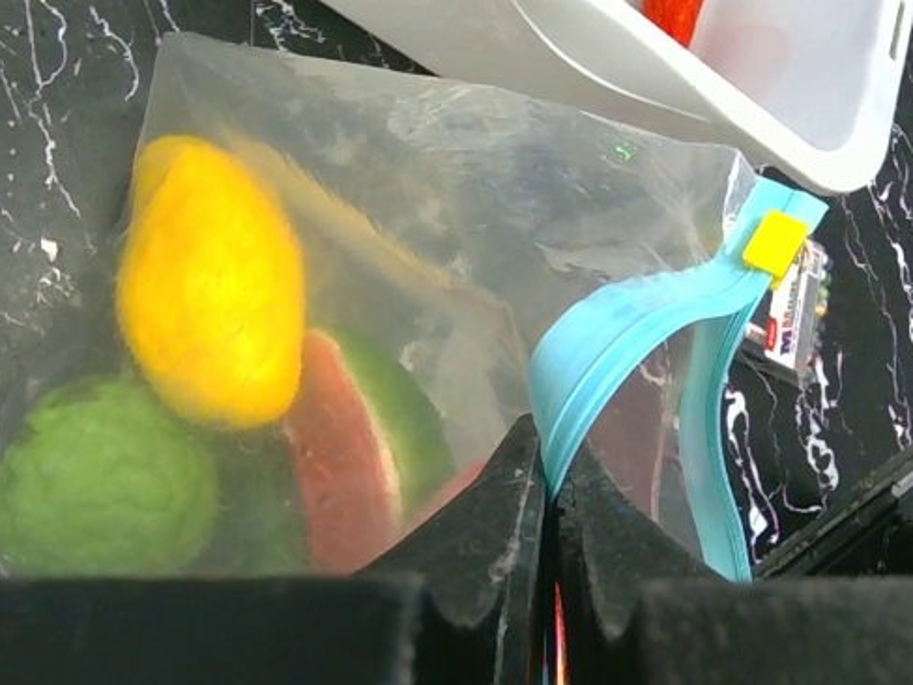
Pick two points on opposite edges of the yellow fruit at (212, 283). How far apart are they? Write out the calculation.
Actual size ~ 9.6 cm
Edge pixels: (199, 420), (225, 154)
Size in the image = sqrt((225 - 199)**2 + (420 - 154)**2) = 267 px
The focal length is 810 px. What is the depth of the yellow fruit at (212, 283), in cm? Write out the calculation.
Distance = focal length * actual size / size in the image = 810 * 9.6 / 267 = 29.1 cm
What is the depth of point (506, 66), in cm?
37.1
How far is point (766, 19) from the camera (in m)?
0.476
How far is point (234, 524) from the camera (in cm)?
28.6
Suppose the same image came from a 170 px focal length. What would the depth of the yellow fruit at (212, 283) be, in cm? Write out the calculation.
Distance = focal length * actual size / size in the image = 170 * 9.6 / 267 = 6.1 cm
